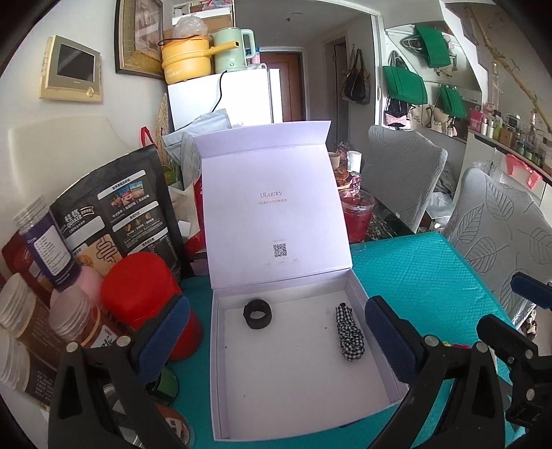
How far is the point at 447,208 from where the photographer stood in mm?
1309

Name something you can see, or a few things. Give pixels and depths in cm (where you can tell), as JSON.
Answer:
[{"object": "black ring", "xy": [257, 313]}, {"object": "red canister", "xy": [145, 294], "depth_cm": 19.6}, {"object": "white box", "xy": [221, 363], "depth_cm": 24.4}, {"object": "raised lid", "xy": [273, 207], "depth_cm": 32.8}]

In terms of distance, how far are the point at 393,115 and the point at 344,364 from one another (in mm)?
1953

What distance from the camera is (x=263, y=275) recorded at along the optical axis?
0.312m

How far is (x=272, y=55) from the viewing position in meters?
2.705

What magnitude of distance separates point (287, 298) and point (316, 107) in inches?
134.35

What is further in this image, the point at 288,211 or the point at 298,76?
the point at 298,76

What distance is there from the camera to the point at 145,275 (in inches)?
8.28

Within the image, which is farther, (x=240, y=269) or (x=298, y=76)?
(x=298, y=76)

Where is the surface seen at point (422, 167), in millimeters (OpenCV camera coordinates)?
(554, -248, 624)

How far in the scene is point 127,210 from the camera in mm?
265

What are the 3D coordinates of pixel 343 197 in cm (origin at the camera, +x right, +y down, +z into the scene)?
(14.4, -7.6, 42.5)

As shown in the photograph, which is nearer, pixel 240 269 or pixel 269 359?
pixel 269 359

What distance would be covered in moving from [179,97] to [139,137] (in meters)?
0.286

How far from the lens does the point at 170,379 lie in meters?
0.216

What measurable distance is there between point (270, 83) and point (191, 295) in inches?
35.72

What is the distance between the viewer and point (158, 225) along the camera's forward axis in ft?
1.003

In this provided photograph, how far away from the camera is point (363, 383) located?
8.52 inches
